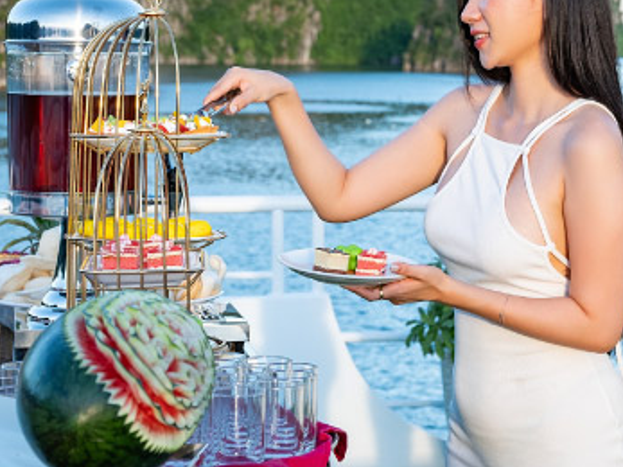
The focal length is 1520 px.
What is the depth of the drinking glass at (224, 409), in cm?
199.4
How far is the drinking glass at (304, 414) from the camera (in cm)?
203.7
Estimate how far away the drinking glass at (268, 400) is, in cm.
200.4
